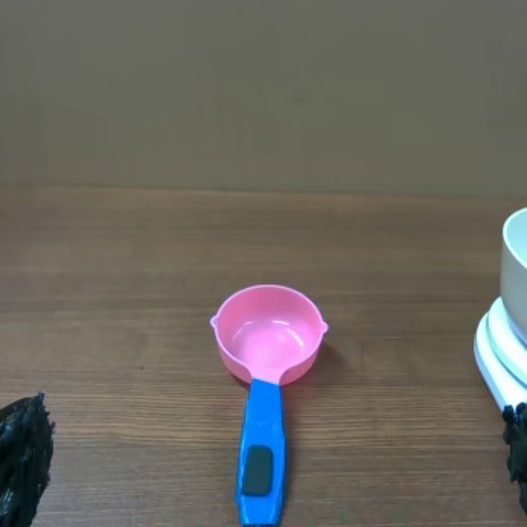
Query: Grasp planning: width of the pink scoop at 268,323?
Result: 7.6 centimeters
Query: Please estimate how far the blue handle at 262,440 lies from the pink scoop at 268,323.
Result: 10.9 centimeters
Query: From this vantage point, how far off is the pink scoop at 268,323?
Result: 36.9 centimeters
